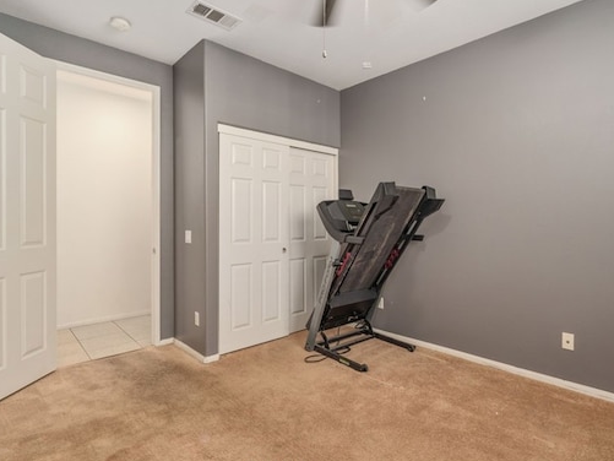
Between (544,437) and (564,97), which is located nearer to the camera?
(544,437)

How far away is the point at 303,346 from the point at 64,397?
1.77 m

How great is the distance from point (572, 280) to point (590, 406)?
800 mm

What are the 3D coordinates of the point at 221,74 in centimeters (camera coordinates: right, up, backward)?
(-73, 136, -311)

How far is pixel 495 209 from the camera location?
273 centimetres

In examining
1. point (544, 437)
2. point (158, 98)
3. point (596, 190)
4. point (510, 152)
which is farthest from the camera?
point (158, 98)

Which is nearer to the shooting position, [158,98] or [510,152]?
[510,152]

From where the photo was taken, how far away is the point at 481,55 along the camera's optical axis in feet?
9.09

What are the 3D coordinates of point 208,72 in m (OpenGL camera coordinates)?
(-0.82, 1.34, -3.04)

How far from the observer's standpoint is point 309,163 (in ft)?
12.8

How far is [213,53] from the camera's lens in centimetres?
305

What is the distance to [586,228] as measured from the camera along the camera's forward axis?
2.26 m

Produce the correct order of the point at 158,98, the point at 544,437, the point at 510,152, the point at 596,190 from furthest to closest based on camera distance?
1. the point at 158,98
2. the point at 510,152
3. the point at 596,190
4. the point at 544,437

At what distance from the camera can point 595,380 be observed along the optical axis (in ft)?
7.32

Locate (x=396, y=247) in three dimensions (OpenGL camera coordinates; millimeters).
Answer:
(802, -144, -3069)

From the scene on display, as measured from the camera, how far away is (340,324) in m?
3.26

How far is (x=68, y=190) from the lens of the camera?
13.8 ft

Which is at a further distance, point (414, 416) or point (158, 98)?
point (158, 98)

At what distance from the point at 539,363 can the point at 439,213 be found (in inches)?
54.8

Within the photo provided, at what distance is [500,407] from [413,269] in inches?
54.9

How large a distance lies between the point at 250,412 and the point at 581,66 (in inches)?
125

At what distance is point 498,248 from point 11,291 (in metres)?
3.51

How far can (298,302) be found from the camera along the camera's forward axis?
378 centimetres
